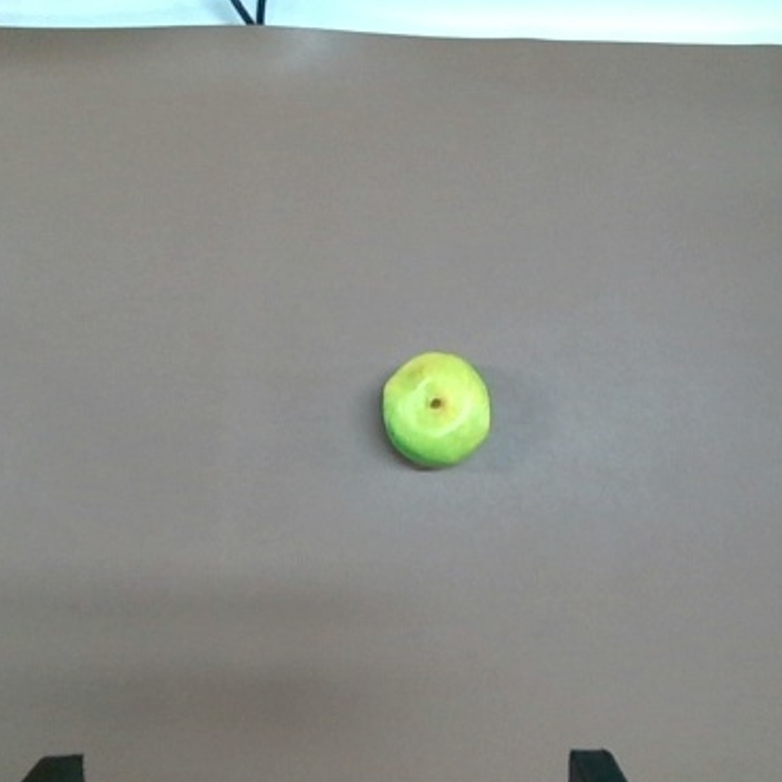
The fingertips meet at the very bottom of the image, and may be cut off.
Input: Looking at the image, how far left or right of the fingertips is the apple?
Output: Maybe 5.2 centimeters to the right.
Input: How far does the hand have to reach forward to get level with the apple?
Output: Roughly 41.9 centimeters ahead of the tips.
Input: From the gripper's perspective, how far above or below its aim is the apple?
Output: Move 6.2 centimeters up.
